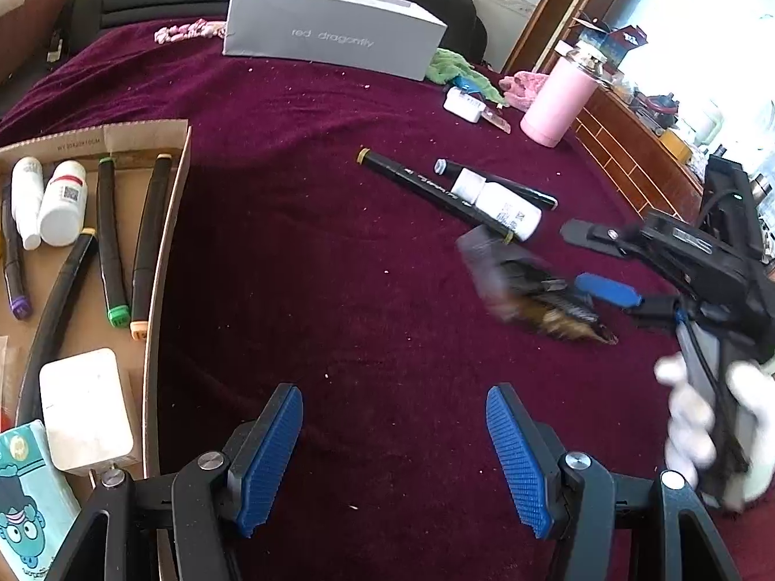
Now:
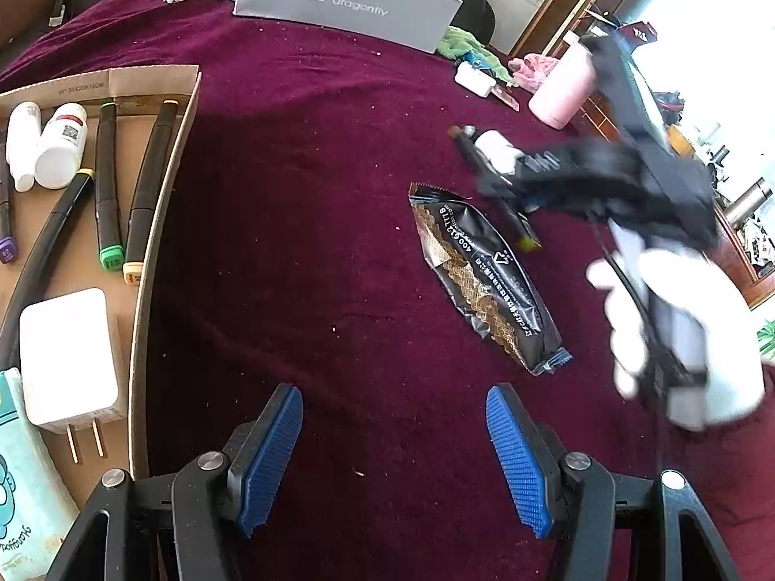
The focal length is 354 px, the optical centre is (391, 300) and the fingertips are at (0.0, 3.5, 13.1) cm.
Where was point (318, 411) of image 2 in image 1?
[309, 451]
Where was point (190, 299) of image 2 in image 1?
[191, 355]
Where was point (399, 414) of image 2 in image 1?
[386, 452]
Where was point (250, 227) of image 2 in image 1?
[245, 281]
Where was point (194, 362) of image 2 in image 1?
[199, 412]
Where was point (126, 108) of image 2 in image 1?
[122, 162]
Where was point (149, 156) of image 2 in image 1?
[147, 214]
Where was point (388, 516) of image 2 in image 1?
[378, 542]
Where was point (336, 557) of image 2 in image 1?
[328, 577]
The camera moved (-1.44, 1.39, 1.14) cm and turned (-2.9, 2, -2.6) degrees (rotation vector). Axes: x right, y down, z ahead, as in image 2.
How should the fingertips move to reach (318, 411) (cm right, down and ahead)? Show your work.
In image 1: (309, 451)
Lens distortion: too large to triangulate
Estimated depth ≈ 14.1 cm
Right of the camera ≈ -3.1 cm
Down from the camera ≈ 4.6 cm
Offset = (right, down, depth) − fingertips = (-3.1, 4.6, 14.1) − (0.0, 3.5, 13.1) = (-3.1, 1.1, 1.0) cm
Between the fingers? maybe
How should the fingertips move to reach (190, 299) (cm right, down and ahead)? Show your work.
In image 1: (191, 355)
Lens distortion: too large to triangulate
Estimated depth ≈ 14.1 cm
Right of the camera ≈ -9.0 cm
Down from the camera ≈ -0.1 cm
Offset = (right, down, depth) − fingertips = (-9.0, -0.1, 14.1) − (0.0, 3.5, 13.1) = (-9.0, -3.6, 1.0) cm
Between the fingers? no
